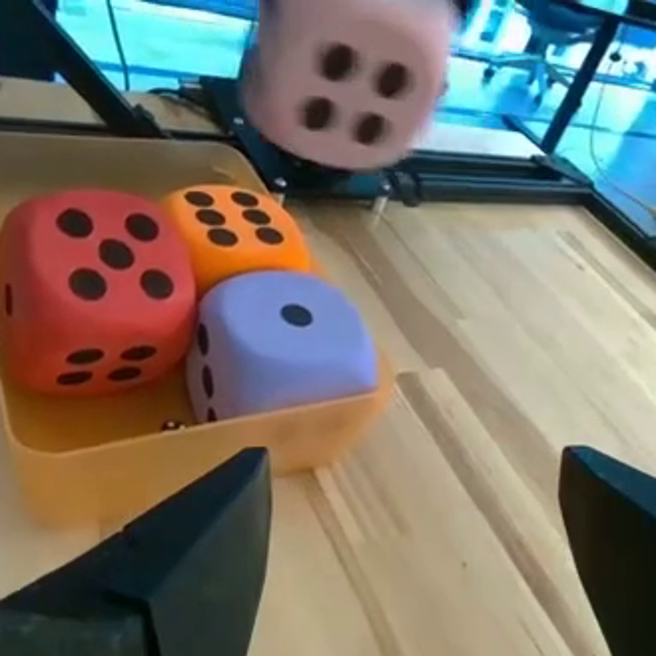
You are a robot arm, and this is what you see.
**Question:** To stop the magenta die at (86, 290) from being pushed sideways into the purple die at (282, 343), which side of the magenta die at (86, 290) should a stopper go on, right or left, as the camera sees it?
**Answer:** right

**Question:** Suppose something hits the magenta die at (86, 290) on the side opposite the orange die at (238, 228). Does the magenta die at (86, 290) move right or left in the image?
**Answer:** right

**Question:** Sideways bump of the purple die at (282, 343) with the gripper: trailing edge is right or left, camera view?
**Answer:** right

